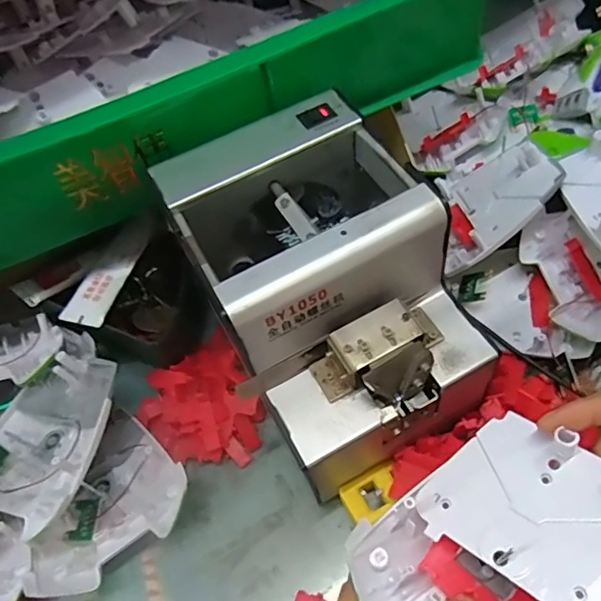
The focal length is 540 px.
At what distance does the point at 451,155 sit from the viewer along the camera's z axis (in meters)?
0.450

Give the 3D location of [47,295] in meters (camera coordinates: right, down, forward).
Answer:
(-0.170, -0.003, 0.375)

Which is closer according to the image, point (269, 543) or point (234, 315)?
point (234, 315)

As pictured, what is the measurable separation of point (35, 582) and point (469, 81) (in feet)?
1.650

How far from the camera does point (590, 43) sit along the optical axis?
1.609ft

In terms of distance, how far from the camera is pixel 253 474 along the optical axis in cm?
35.2

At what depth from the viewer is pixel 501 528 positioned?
221 millimetres

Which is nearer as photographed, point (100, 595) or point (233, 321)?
point (233, 321)

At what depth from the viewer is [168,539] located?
0.336 meters

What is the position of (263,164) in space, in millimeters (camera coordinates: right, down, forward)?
(-21, -77, 309)

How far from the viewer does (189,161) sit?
31.1 centimetres

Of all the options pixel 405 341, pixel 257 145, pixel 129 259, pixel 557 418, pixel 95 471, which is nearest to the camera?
pixel 557 418

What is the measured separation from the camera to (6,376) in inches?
14.29

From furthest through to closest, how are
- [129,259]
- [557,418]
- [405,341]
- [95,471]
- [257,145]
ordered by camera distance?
[129,259], [95,471], [257,145], [405,341], [557,418]

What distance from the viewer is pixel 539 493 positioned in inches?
8.87

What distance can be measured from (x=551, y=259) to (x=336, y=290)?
19.1 cm

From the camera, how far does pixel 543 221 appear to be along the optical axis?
0.379 meters

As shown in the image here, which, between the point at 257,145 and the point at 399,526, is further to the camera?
the point at 257,145

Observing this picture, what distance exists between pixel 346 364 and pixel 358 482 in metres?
0.089

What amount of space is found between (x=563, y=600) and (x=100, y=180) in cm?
31.7

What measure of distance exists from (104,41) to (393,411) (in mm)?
309

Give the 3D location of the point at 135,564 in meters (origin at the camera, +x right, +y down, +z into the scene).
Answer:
(-0.101, 0.162, 0.331)

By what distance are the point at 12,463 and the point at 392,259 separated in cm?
26.4
